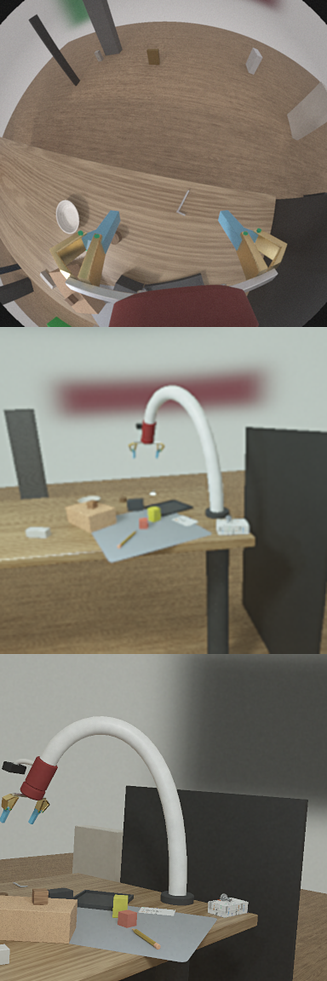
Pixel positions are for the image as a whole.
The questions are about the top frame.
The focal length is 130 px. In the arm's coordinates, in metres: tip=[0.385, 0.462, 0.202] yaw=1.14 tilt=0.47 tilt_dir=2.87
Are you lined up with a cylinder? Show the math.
Cylinder: pixel (116, 238)
Spot straight below the gripper: (171, 206)
Gap right in the image: about -0.126 m
Gap up in the image: about -0.083 m
Image right, in the arm's axes = (cos(yaw), sin(yaw)) = (cos(1.14), sin(1.14)) = (0.418, 0.909)
Image up, in the arm's axes = (-sin(yaw), cos(yaw)) = (-0.909, 0.418)
Move = gap right * image right + gap up * image up = -0.126 * (0.418, 0.909) + (-0.083) * (-0.909, 0.418) = (0.023, -0.149) m
New position = tip + move = (0.385, 0.462) + (0.023, -0.149) = (0.408, 0.313) m
Distance to move = sqrt(0.023^2 + (-0.149)^2) = 0.151 m
Lined up (within 0.02 m)? 0.151 >= 0.02, so no
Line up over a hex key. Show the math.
Hex key: pixel (181, 204)
Spot straight below the gripper: (171, 206)
Gap right in the image: about 0.025 m
Gap up in the image: about 0.006 m
Image right, in the arm's axes = (cos(yaw), sin(yaw)) = (cos(1.14), sin(1.14)) = (0.418, 0.909)
Image up, in the arm's axes = (-sin(yaw), cos(yaw)) = (-0.909, 0.418)
Move = gap right * image right + gap up * image up = 0.025 * (0.418, 0.909) + 0.006 * (-0.909, 0.418) = (0.005, 0.025) m
New position = tip + move = (0.385, 0.462) + (0.005, 0.025) = (0.390, 0.487) m
Distance to move = sqrt(0.005^2 + 0.025^2) = 0.025 m
Lined up before moving (within 0.02 m)? 0.025 >= 0.02, so no
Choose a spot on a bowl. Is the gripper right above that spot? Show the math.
Bowl: pixel (67, 216)
Spot straight below the gripper: (171, 206)
Gap right in the image: about -0.299 m
Gap up in the image: about -0.059 m
Image right, in the arm's axes = (cos(yaw), sin(yaw)) = (cos(1.14), sin(1.14)) = (0.418, 0.909)
Image up, in the arm's axes = (-sin(yaw), cos(yaw)) = (-0.909, 0.418)
Move = gap right * image right + gap up * image up = -0.299 * (0.418, 0.909) + (-0.059) * (-0.909, 0.418) = (-0.071, -0.296) m
New position = tip + move = (0.385, 0.462) + (-0.071, -0.296) = (0.314, 0.166) m
Distance to move = sqrt((-0.071)^2 + (-0.296)^2) = 0.304 m
Lined up (within 0.02 m)? 0.304 >= 0.02, so no
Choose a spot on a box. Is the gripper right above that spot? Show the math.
Box: pixel (127, 285)
Spot straight below the gripper: (171, 206)
Gap right in the image: about -0.099 m
Gap up in the image: about -0.211 m
Image right, in the arm's axes = (cos(yaw), sin(yaw)) = (cos(1.14), sin(1.14)) = (0.418, 0.909)
Image up, in the arm's axes = (-sin(yaw), cos(yaw)) = (-0.909, 0.418)
Move = gap right * image right + gap up * image up = -0.099 * (0.418, 0.909) + (-0.211) * (-0.909, 0.418) = (0.150, -0.178) m
New position = tip + move = (0.385, 0.462) + (0.150, -0.178) = (0.535, 0.284) m
Distance to move = sqrt(0.150^2 + (-0.178)^2) = 0.233 m
Lined up (within 0.02 m)? 0.233 >= 0.02, so no
